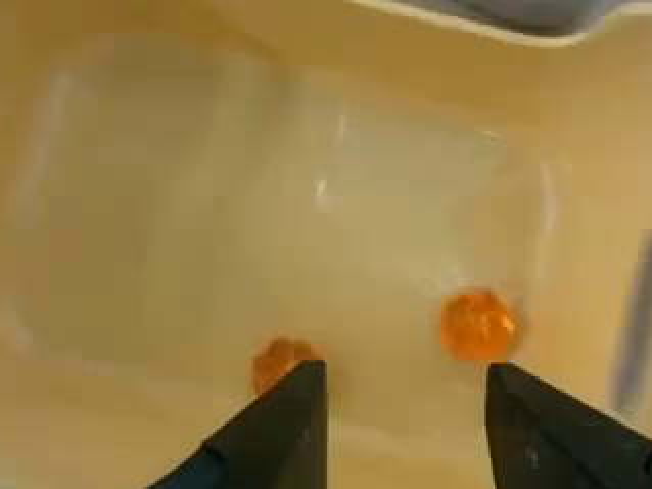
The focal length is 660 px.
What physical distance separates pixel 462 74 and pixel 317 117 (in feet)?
0.17

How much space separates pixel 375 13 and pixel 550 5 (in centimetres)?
5.8

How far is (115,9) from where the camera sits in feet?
0.71

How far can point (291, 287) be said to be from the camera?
0.22 meters

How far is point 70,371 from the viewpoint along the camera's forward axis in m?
0.21

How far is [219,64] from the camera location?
22.6cm

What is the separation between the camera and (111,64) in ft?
0.74

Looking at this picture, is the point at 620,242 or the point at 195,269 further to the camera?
the point at 195,269

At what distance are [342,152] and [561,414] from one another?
0.15 metres

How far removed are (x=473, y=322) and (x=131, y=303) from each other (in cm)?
11.1

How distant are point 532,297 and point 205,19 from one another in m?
0.14

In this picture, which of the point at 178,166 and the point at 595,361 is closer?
the point at 595,361

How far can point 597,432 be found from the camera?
0.08 metres

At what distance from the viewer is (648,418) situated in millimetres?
147

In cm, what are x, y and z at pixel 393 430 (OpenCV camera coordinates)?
(2.2, 6.1, 21.3)

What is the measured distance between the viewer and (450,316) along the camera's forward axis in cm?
21.2

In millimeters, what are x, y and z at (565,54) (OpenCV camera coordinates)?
(64, -51, 177)

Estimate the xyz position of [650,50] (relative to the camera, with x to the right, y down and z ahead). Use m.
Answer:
(0.078, -0.046, 0.158)

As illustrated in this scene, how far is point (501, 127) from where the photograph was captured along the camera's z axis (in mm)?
221

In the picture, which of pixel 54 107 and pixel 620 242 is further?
pixel 54 107

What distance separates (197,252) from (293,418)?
0.15m
